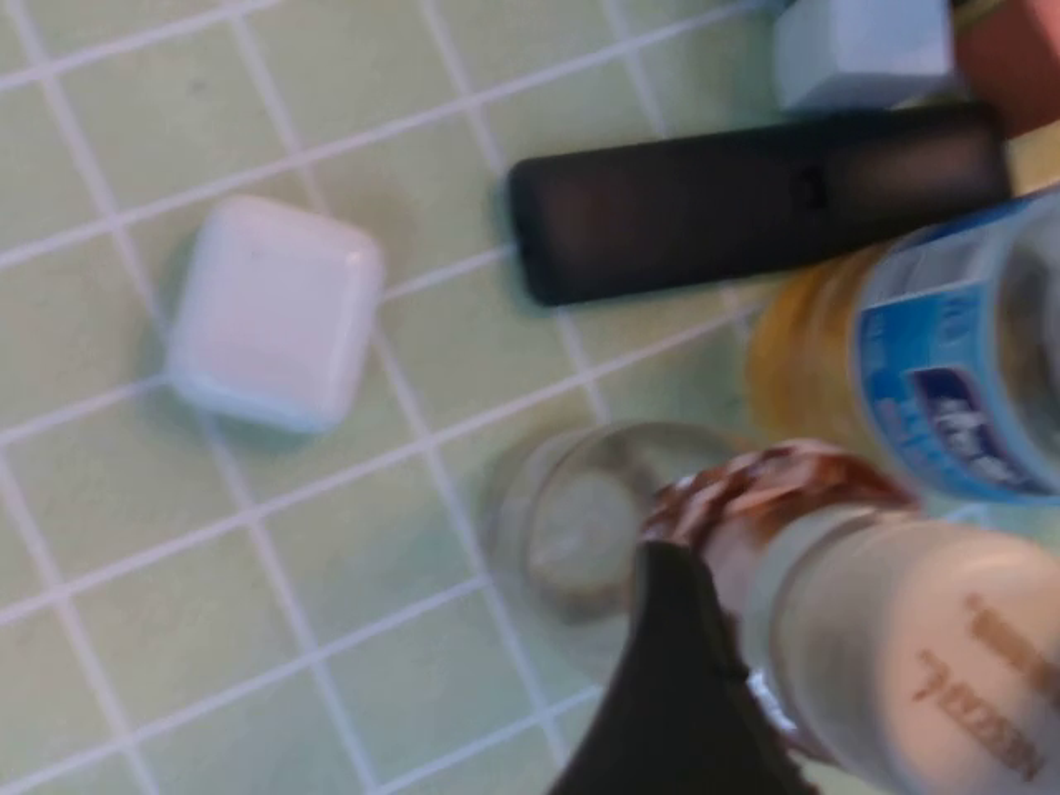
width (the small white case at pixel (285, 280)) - 4.4 cm
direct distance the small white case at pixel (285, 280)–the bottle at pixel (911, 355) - 13.8 cm
